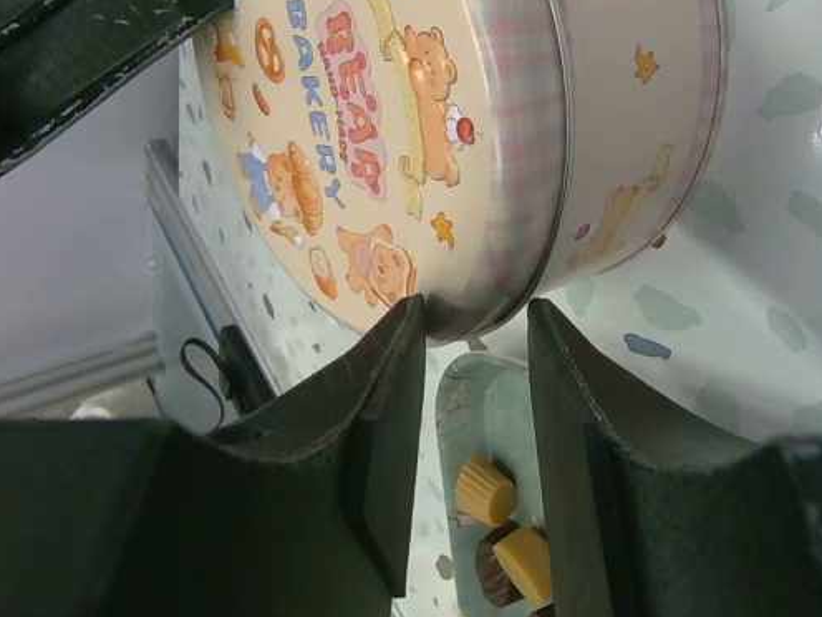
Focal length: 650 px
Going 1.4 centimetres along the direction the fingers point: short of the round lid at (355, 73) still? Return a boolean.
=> true
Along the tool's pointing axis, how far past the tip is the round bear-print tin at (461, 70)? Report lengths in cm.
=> 1.1 centimetres
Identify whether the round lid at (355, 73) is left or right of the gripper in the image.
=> left
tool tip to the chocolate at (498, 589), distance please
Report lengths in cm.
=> 16.0 centimetres
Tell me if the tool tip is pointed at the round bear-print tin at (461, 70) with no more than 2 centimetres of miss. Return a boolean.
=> false
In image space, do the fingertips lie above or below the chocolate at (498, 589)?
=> above
